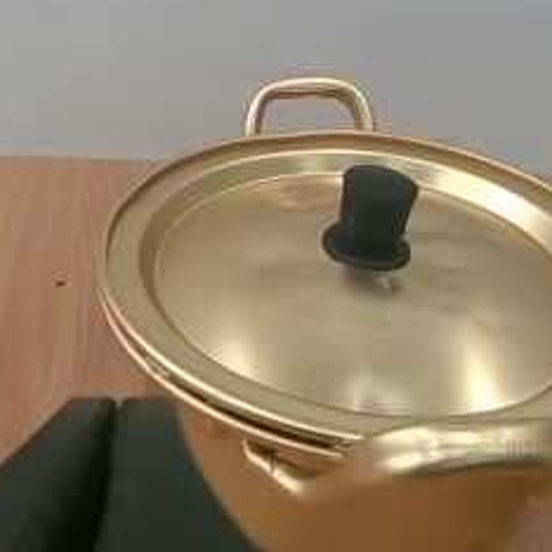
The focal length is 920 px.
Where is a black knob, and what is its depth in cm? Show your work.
Pixel: (369, 241)
Opposite edges: (364, 266), (378, 166)
Size in the image = sqrt((378 - 364)**2 + (266 - 166)**2) = 101 px
True size ~ 3.0 cm
Distance = focal length * true size / size in the image = 920 * 3.0 / 101 = 27.3 cm
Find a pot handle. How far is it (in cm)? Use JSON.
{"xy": [536, 449], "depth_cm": 19.7}
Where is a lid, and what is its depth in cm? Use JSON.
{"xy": [326, 284], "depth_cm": 27.0}
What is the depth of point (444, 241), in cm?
29.5
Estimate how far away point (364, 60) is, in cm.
47.1
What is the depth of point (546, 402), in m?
0.23
